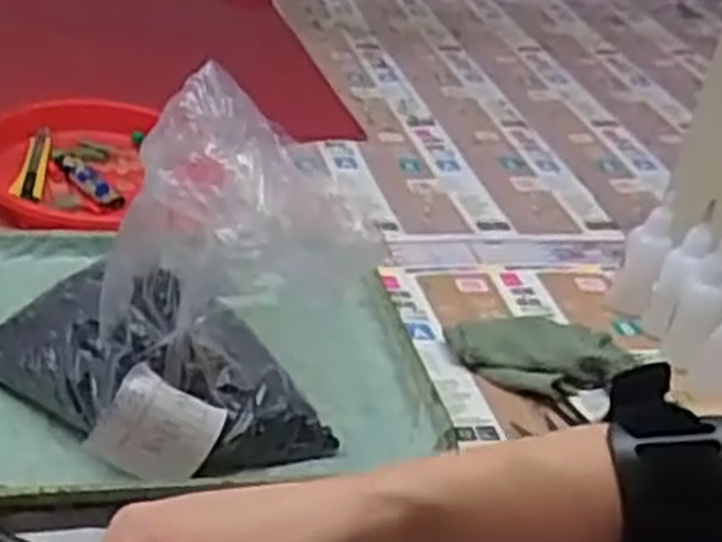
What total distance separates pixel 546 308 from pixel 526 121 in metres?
0.362

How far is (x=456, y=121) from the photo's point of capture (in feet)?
3.523

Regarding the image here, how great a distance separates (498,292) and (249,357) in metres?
0.253

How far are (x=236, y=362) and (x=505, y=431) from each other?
0.178 meters

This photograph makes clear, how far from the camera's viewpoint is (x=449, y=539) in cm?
31.2

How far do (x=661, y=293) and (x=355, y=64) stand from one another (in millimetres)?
511

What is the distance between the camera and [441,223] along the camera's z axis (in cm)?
90.2

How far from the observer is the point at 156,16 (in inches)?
50.17

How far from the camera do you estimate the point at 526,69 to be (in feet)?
4.068

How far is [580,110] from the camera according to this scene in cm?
114.9

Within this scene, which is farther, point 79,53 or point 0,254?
point 79,53

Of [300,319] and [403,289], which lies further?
[403,289]

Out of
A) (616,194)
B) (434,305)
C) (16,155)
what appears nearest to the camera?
(434,305)

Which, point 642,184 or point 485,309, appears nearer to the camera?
point 485,309

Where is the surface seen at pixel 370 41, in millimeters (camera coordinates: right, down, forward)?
(8, -273, 1245)

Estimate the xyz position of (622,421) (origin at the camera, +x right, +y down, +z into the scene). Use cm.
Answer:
(7.8, 4.6, 32.8)

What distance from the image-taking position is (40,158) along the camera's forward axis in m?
0.864

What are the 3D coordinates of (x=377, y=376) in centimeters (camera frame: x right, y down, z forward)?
(1.0, 6.9, 67.3)

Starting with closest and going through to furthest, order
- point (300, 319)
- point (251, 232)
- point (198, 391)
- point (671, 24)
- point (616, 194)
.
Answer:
point (251, 232) < point (198, 391) < point (300, 319) < point (616, 194) < point (671, 24)

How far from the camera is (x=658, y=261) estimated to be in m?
0.790

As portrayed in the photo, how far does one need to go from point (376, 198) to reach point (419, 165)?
0.088 meters

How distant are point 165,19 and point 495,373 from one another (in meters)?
0.787

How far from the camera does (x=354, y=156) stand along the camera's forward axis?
969 mm
